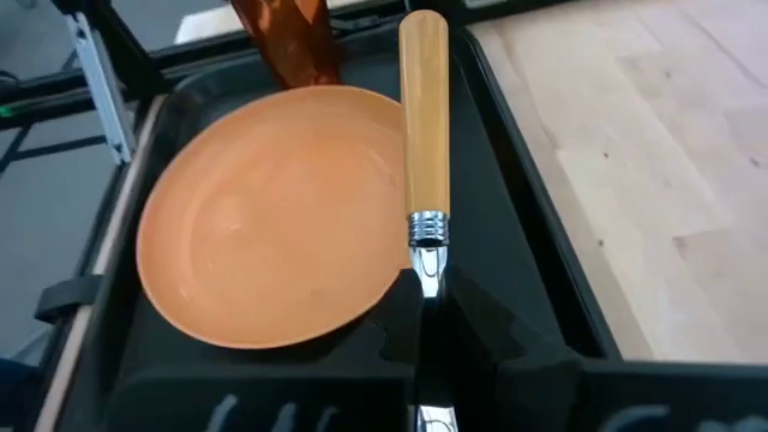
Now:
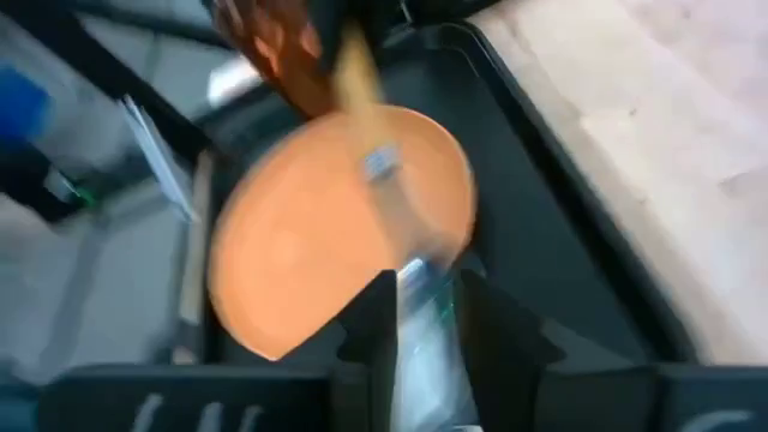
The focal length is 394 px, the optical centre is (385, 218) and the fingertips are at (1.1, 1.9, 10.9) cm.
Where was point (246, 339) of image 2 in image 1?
[168, 310]
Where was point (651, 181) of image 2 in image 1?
[613, 225]
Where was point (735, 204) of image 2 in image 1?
[683, 263]
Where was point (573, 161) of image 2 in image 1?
[547, 192]
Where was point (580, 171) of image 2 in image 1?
[552, 202]
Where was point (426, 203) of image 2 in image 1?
[388, 202]
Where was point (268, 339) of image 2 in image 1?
[194, 314]
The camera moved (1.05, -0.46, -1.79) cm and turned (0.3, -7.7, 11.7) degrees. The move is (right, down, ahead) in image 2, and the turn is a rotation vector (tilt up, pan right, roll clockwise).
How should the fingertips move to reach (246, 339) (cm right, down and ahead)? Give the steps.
In image 1: (168, 310)
Lens distortion: small
With the camera's turn undone = (168, 310) rotated by (-0.3, 7.7, -11.7) degrees = (253, 341)
Parallax in x = 253 - 246 = 7 px, too small to triangulate
Estimated depth ≈ 30.6 cm
Right of the camera = (x - centre x) · depth / focal length = (246 - 385) · 30.6 / 394 = -10.8 cm
Down from the camera = (y - centre y) · depth / focal length = (339 - 218) · 30.6 / 394 = 9.4 cm
Offset = (right, down, depth) - fingertips = (-10.8, 9.4, 30.6) - (1.1, 1.9, 10.9) = (-11.9, 7.5, 19.7) cm
Between the fingers? no
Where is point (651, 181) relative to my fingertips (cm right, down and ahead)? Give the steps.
In image 1: (613, 225)
Lens distortion: small
With the camera's turn undone = (613, 225) rotated by (-0.3, 7.7, -11.7) degrees = (686, 171)
Parallax in x = 686 - 651 = 35 px
Pixels from centre = 686 - 385 = 301 px
Depth = (focal length · move right - pixels from centre · move ahead) / parallax = (394 · 1.05 - 301 · (-1.79)) / 35 = (413.7 - (-538.79)) / 35 = 952.49 / 35 = 27.2 cm
Right of the camera ≈ 18.6 cm
Down from the camera ≈ -2.6 cm
Offset = (right, down, depth) - fingertips = (18.6, -2.6, 27.2) - (1.1, 1.9, 10.9) = (17.5, -4.5, 16.3) cm
Between the fingers? no
